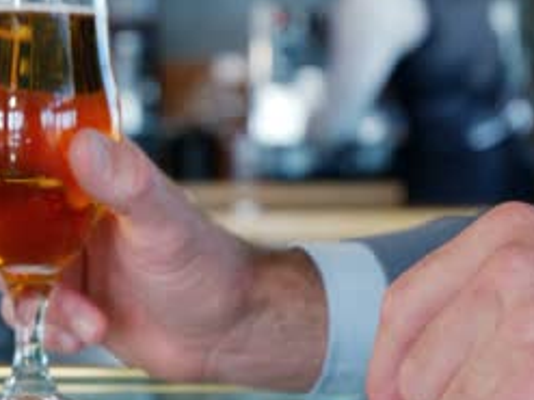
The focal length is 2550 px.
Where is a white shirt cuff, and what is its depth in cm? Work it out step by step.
Position in the image: (349, 312)
Edge pixels: (346, 392), (351, 243)
Span in pixels = sqrt((351 - 346)^2 + (392 - 243)^2) = 149 px
Physical span ≈ 6.8 cm
Depth = focal length * physical span / span in pixels = 2550 * 6.8 / 149 = 116.4 cm
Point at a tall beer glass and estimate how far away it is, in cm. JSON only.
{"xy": [24, 161], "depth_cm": 102.0}
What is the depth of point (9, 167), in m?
1.018
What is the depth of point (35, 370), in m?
1.003
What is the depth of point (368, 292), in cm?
117.1
